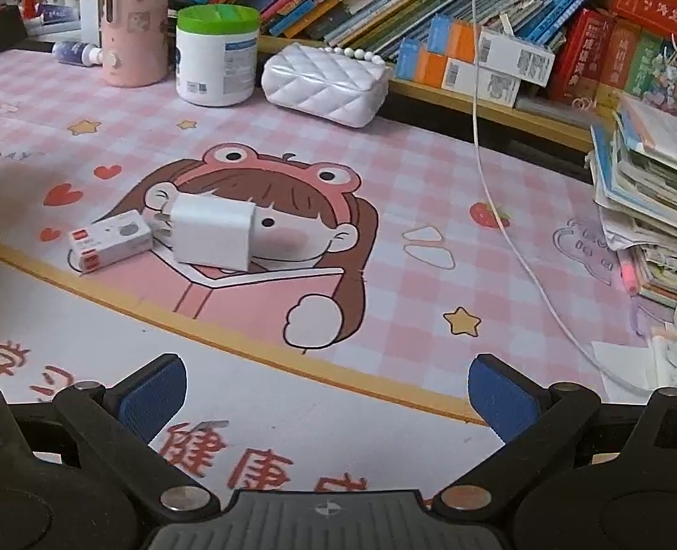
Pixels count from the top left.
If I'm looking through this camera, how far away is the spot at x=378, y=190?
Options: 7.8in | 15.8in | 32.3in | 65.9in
15.8in
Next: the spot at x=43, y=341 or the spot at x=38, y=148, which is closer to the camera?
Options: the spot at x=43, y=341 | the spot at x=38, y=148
the spot at x=43, y=341
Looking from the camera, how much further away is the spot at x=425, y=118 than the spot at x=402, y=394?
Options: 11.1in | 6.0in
11.1in
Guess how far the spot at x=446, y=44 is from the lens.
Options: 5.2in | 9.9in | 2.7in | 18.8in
18.8in
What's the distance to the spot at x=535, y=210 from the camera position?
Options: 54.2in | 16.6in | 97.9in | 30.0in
16.6in
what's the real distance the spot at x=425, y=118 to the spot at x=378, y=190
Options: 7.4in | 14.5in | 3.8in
7.4in
